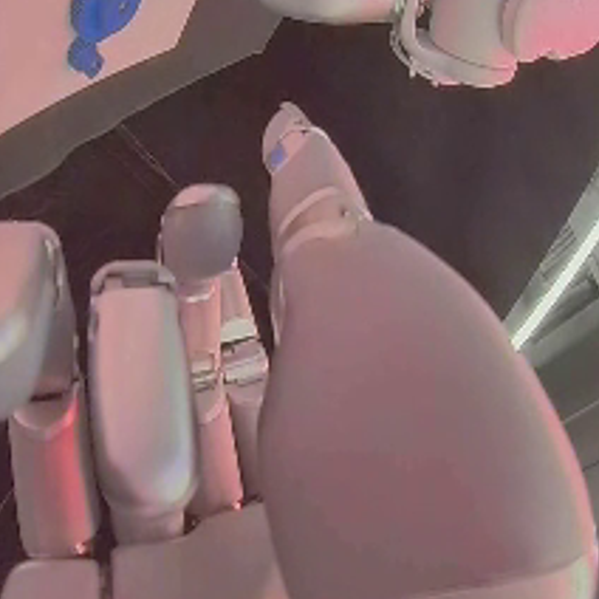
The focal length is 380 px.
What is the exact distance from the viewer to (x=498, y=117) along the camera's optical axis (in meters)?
1.067

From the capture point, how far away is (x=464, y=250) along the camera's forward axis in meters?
1.180

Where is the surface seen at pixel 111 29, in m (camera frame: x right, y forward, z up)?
(-0.131, 0.219, 0.148)

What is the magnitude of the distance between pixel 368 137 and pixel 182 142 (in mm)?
553

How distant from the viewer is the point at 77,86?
258mm

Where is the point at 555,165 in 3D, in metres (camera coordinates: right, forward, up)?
(0.887, 1.109, 0.364)

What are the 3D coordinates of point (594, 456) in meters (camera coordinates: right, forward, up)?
(2.177, 2.241, -0.965)

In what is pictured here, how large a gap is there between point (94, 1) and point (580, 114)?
147.3 centimetres

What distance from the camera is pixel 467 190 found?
113.0cm

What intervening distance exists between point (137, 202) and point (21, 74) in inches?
30.47

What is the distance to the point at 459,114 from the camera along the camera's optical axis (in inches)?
41.96

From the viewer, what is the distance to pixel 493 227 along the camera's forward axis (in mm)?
1161

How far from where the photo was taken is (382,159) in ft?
3.623

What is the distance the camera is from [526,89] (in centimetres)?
104.0

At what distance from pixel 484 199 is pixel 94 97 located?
1159mm

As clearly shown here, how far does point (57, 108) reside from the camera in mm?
255

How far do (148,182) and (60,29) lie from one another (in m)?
0.817
